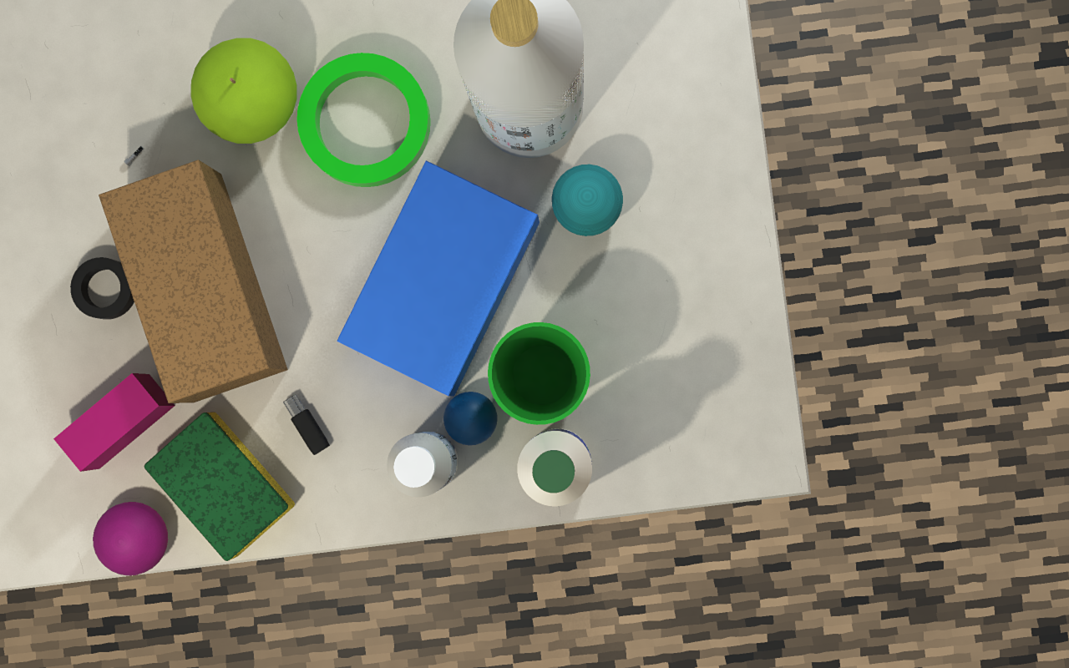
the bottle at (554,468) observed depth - 3.9ft
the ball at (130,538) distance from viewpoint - 4.3ft
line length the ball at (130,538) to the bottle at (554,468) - 1.2ft
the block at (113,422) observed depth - 4.3ft
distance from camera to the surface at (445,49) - 4.5ft
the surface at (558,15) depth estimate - 3.7ft
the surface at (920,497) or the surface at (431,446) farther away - The surface at (920,497)
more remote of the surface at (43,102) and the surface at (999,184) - The surface at (999,184)
